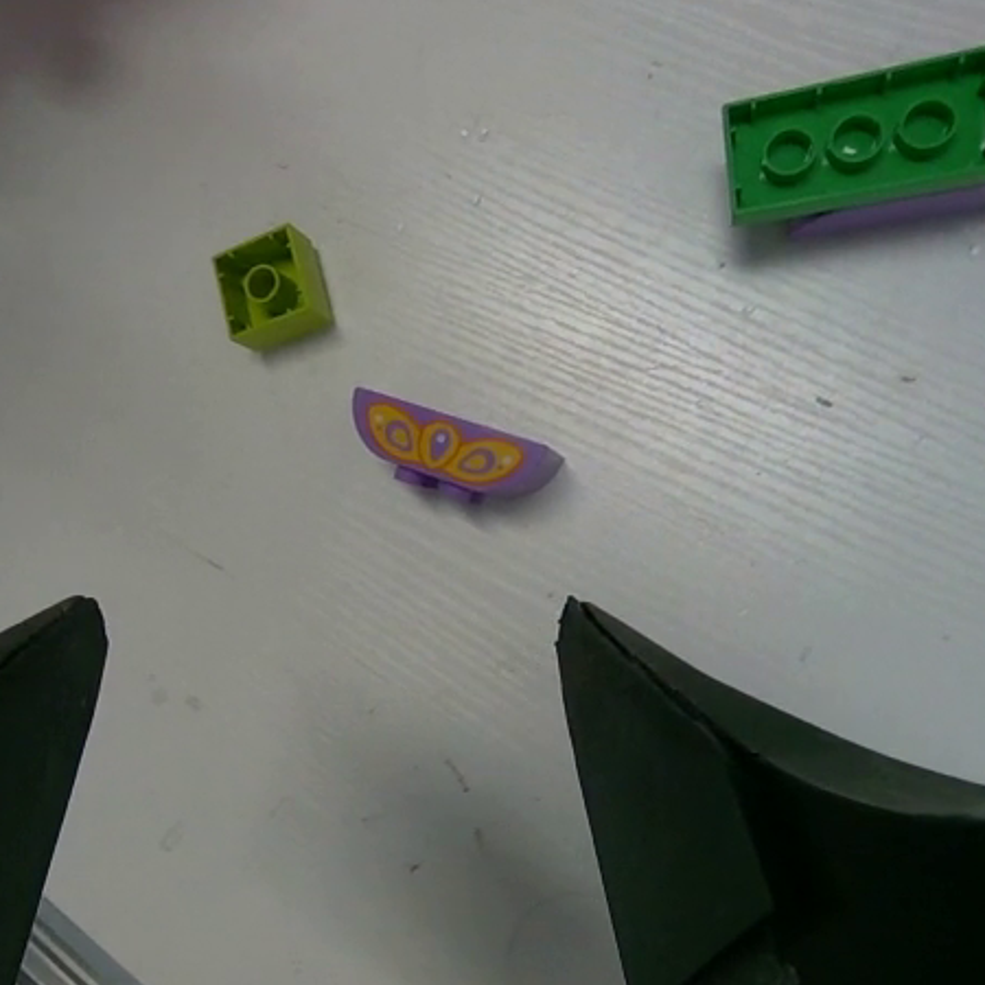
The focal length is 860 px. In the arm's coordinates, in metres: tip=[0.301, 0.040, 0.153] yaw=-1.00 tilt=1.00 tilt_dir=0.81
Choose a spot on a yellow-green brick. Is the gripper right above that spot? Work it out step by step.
Yellow-green brick: pixel (272, 283)
Going straight down, the gripper lands at: (494, 606)
Gap right in the picture ≈ -0.077 m
Gap up in the picture ≈ 0.112 m
Picture right, in the arm's axes = (cos(yaw), sin(yaw)) = (cos(-1.00), sin(-1.00)) = (0.540, -0.841)
Picture up, in the arm's axes = (-sin(yaw), cos(yaw)) = (0.841, 0.540)
Move = gap right * picture right + gap up * picture up = -0.077 * (0.540, -0.841) + 0.112 * (0.841, 0.540) = (0.053, 0.125) m
New position = tip + move = (0.301, 0.040) + (0.053, 0.125) = (0.354, 0.165) m
Length of the move = sqrt(0.053^2 + 0.125^2) = 0.136 m
Lined up (within 0.02 m)? 0.136 >= 0.02, so no
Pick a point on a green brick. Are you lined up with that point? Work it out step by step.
Green brick: pixel (867, 136)
Going straight down, the gripper lands at: (494, 606)
Gap right in the picture ≈ 0.107 m
Gap up in the picture ≈ 0.125 m
Picture right, in the arm's axes = (cos(yaw), sin(yaw)) = (cos(-1.00), sin(-1.00)) = (0.540, -0.841)
Picture up, in the arm's axes = (-sin(yaw), cos(yaw)) = (0.841, 0.540)
Move = gap right * picture right + gap up * picture up = 0.107 * (0.540, -0.841) + 0.125 * (0.841, 0.540) = (0.163, -0.022) m
New position = tip + move = (0.301, 0.040) + (0.163, -0.022) = (0.464, 0.018) m
Length of the move = sqrt(0.163^2 + (-0.022)^2) = 0.164 m
Lined up (within 0.02 m)? 0.164 >= 0.02, so no
